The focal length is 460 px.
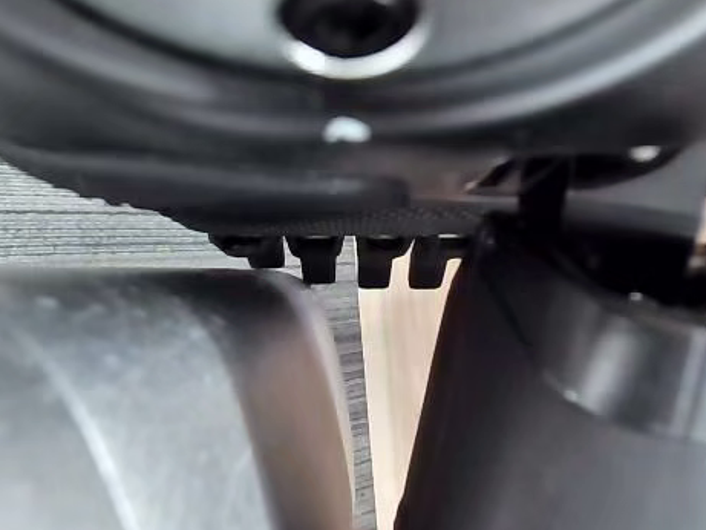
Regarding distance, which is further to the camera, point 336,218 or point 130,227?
point 130,227

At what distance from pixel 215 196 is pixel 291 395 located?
0.033m

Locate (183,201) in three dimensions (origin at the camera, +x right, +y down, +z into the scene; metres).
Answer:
(-0.024, -0.009, 0.066)

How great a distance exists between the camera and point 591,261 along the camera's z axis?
5.9cm

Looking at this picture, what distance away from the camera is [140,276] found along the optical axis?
6.9cm

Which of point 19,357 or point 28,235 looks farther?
point 28,235

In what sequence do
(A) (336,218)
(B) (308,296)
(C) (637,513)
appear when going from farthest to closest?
(B) (308,296) → (A) (336,218) → (C) (637,513)

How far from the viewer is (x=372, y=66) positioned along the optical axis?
0.157 ft

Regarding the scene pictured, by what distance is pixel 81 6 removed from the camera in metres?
0.045

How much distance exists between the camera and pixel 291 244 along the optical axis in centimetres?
13.9

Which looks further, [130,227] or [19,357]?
[130,227]

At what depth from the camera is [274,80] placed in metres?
0.049

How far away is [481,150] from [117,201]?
53mm

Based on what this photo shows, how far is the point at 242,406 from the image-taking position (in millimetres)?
62

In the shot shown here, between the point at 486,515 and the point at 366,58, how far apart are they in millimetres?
52

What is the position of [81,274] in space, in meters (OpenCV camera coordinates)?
(-0.037, 0.002, 0.063)

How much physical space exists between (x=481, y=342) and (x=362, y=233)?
49 mm

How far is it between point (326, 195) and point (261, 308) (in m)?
0.027

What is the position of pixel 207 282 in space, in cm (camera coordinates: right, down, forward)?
(-2.4, 0.3, 7.7)

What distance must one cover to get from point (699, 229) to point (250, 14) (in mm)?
55

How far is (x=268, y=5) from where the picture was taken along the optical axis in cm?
4.4

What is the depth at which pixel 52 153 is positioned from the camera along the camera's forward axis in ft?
0.184

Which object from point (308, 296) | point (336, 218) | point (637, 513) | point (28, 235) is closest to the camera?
point (637, 513)
